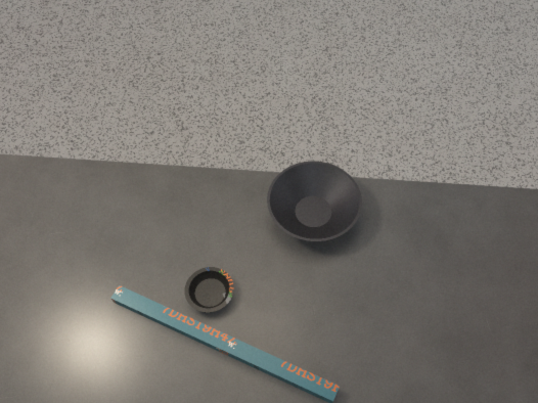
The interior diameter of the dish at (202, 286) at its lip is 4 centimetres.
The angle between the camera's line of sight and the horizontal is 57°.
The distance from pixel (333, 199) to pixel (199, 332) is 21 centimetres.
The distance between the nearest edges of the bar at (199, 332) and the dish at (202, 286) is 1 centimetre.
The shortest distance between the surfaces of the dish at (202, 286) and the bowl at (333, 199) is 7 centimetres.
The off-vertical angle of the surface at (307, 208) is 90°.
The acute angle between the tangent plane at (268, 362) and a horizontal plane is 0°.
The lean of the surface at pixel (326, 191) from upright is 51°.
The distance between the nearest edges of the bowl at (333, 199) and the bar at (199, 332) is 12 centimetres.
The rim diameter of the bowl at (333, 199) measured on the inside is 10 centimetres.
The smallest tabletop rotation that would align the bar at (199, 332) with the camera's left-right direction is 26°.
